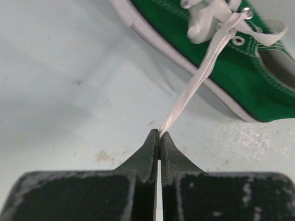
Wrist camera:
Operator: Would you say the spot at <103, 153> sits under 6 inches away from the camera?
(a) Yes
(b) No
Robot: b
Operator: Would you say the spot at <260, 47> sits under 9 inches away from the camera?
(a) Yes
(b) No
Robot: a
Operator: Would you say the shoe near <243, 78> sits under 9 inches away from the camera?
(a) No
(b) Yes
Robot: b
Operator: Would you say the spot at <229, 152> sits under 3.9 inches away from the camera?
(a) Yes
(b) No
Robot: b
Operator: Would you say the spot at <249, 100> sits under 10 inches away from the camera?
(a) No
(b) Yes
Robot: b
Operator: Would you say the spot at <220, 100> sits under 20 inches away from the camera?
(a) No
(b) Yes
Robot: b
